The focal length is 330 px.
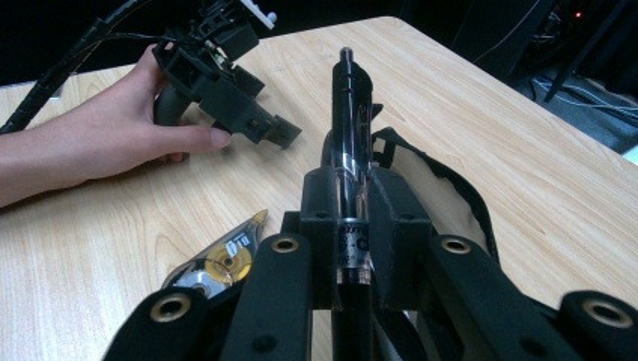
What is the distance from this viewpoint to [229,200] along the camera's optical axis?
0.902 ft

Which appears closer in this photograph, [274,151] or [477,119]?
[274,151]

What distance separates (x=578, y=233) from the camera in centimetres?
29.4

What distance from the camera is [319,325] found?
0.216 m

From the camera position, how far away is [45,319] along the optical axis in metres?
0.200

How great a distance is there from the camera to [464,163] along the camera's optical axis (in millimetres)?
339

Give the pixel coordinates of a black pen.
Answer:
(351, 161)

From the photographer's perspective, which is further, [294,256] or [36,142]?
[36,142]

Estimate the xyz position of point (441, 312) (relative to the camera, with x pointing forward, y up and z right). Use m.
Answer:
(0.068, -0.028, 0.026)

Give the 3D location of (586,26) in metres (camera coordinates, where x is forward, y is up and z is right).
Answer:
(1.471, 0.696, 1.212)

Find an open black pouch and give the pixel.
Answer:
[444, 203]

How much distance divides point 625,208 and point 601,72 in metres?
1.912

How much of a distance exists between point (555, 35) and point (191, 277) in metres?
1.866

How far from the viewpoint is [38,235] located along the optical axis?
23.6 centimetres

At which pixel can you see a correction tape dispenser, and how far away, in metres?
(217, 263), 0.222 metres

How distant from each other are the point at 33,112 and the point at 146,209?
0.355 ft

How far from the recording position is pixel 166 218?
0.842 ft

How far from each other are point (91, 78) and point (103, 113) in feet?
0.600

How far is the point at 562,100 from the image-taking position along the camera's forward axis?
161.3 centimetres

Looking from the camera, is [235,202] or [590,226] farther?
[590,226]
